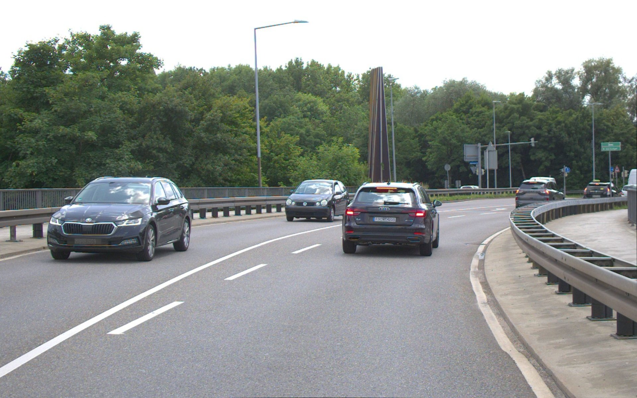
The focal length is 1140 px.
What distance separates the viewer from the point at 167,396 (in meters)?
8.00

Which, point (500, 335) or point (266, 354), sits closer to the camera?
point (266, 354)

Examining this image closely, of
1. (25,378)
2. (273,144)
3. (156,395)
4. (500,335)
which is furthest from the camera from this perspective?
(273,144)

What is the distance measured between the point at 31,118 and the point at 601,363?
47.2m

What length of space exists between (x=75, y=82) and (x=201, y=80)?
25.2 feet

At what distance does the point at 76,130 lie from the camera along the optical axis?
48.6 meters

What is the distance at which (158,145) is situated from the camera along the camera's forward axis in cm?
5101

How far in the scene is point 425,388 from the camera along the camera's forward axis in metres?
8.53

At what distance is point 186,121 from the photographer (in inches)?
2046

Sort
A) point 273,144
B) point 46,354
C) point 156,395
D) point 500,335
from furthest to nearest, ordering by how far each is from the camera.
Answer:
point 273,144 → point 500,335 → point 46,354 → point 156,395

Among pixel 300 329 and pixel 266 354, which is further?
pixel 300 329

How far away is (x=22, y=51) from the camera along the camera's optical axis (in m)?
53.3

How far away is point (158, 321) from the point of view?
12039mm

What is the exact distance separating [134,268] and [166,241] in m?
2.08

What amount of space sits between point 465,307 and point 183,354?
197 inches

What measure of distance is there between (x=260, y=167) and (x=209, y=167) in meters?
5.71

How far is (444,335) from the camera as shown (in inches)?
452

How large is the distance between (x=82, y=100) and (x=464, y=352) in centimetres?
4215

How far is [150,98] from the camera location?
2043 inches

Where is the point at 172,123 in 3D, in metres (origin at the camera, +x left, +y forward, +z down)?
(6.57, 51.89, -3.22)

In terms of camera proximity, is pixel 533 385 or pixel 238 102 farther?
pixel 238 102

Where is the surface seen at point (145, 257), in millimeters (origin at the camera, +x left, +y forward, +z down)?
(3110, 20681, 1135)

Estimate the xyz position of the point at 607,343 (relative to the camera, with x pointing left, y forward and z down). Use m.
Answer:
(-2.56, 9.98, 1.29)
